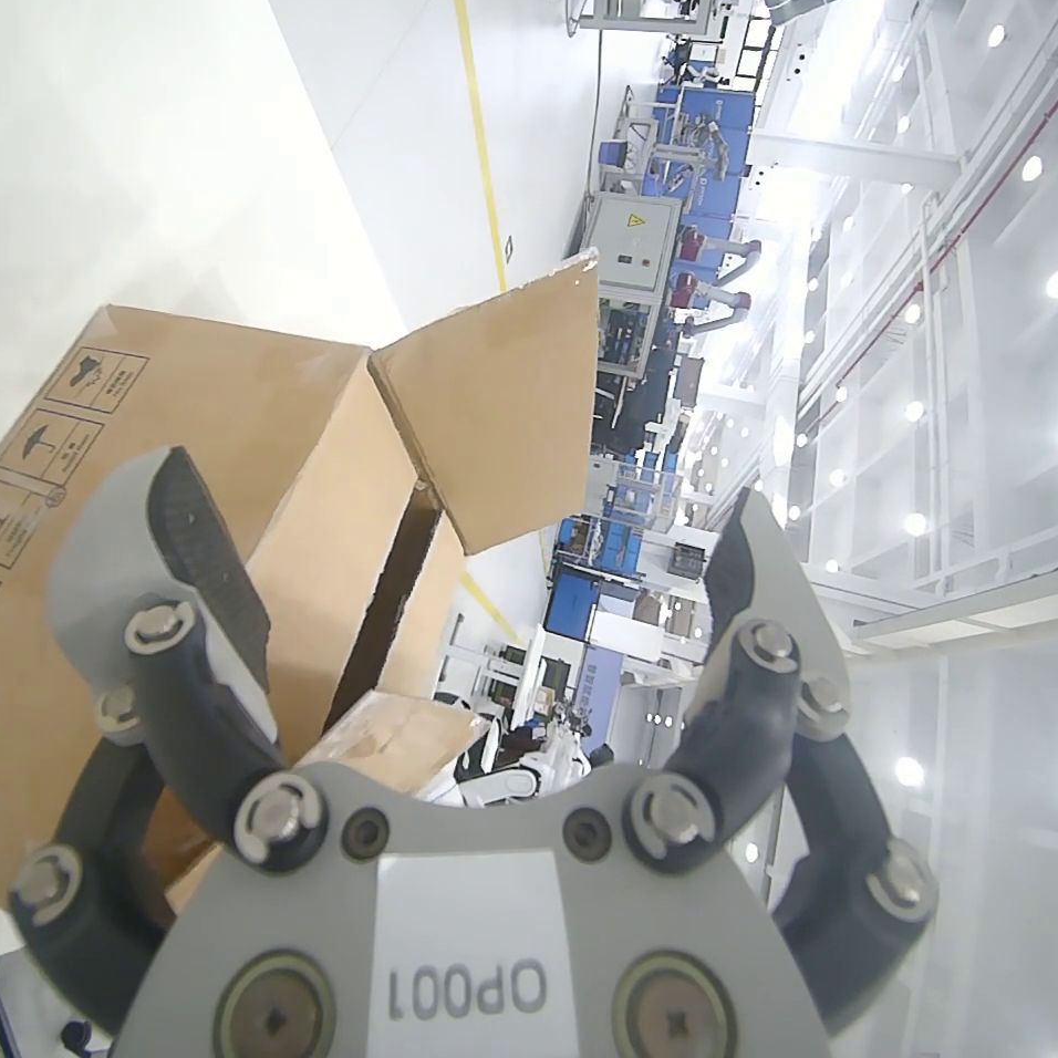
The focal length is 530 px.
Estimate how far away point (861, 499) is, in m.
6.42
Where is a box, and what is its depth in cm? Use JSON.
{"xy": [356, 472], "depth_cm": 23.5}
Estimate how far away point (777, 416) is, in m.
7.25
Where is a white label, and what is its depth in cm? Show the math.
Position in the image: (469, 934)
Endpoints: (374, 954), (568, 954)
Apparent span = 568 - 374 = 194 px
Physical span ≈ 2.0 cm
Distance = focal length * physical span / apparent span = 530 * 2.0 / 194 = 5.5 cm
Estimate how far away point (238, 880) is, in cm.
5.7
